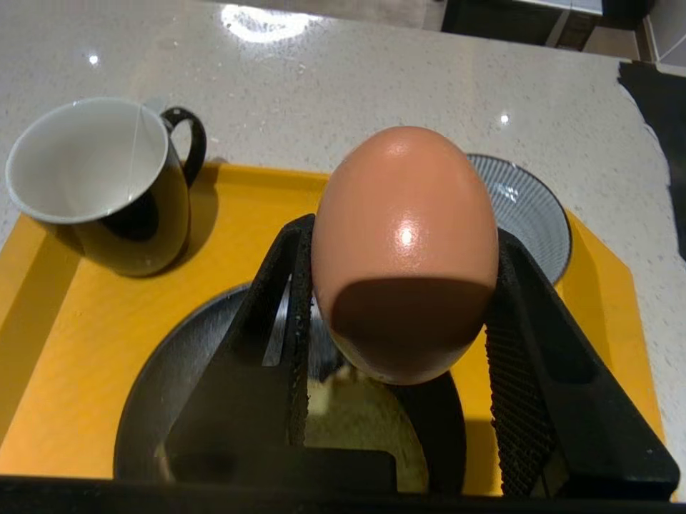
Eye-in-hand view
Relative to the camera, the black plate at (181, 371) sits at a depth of 28.2 centimeters.
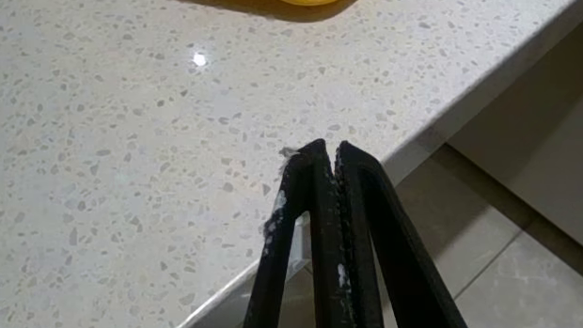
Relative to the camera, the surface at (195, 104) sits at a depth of 26.4 centimeters.
